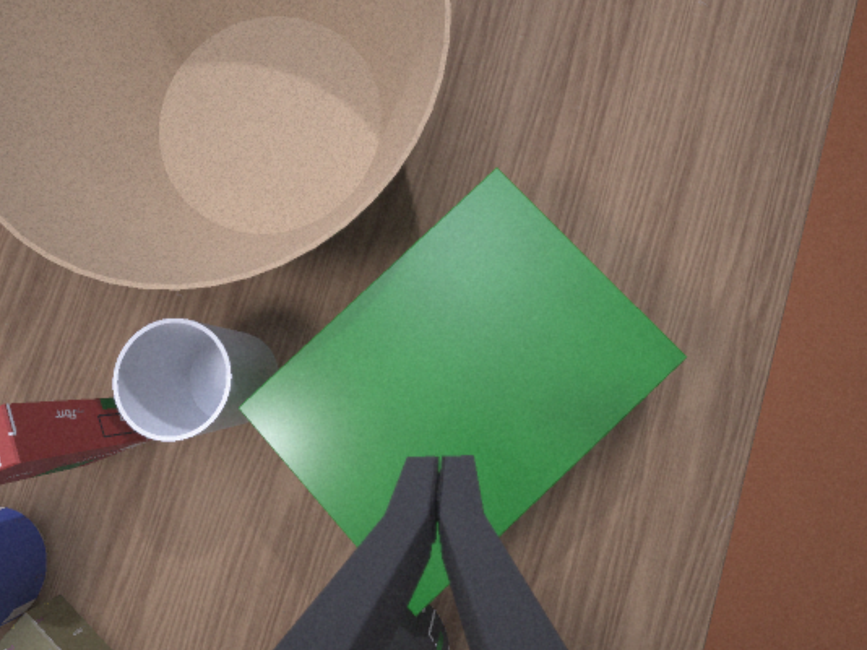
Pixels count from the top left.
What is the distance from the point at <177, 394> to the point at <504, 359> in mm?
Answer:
186
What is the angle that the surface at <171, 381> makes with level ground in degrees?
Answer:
88
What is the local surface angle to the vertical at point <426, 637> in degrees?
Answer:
0
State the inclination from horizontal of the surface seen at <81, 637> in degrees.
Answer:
90
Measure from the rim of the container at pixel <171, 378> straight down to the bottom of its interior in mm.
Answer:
52
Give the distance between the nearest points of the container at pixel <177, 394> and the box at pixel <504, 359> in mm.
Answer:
5
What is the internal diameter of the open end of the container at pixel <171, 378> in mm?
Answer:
54
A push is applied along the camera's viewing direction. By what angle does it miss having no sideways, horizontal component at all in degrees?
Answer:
9
